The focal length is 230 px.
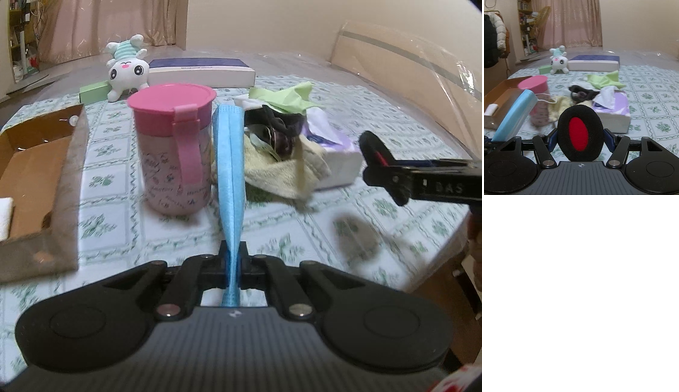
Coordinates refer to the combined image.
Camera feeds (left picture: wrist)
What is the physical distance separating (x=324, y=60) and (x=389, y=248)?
189.1 cm

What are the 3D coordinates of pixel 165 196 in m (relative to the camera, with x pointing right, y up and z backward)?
(-0.079, -0.007, -0.245)

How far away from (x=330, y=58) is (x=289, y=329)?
83.95 inches

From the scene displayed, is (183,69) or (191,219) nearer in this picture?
(191,219)

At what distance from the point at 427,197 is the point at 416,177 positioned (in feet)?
0.059

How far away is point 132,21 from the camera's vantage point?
4.825 ft

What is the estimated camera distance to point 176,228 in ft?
0.816

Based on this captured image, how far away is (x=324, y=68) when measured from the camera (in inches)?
49.44

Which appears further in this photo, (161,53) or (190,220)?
(161,53)

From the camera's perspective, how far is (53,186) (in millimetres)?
266

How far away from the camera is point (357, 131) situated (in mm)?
504

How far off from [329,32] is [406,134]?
141.5 centimetres

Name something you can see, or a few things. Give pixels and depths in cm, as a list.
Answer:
- pink-lidded cup (173, 145): 20.1 cm
- folded blue face mask (230, 168): 15.3 cm

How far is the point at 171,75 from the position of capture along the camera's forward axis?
585 mm

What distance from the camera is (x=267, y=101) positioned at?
34.0cm

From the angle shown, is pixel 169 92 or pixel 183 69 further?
pixel 183 69

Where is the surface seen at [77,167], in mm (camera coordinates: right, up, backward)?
(-234, 34, -273)

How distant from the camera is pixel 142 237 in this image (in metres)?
0.233
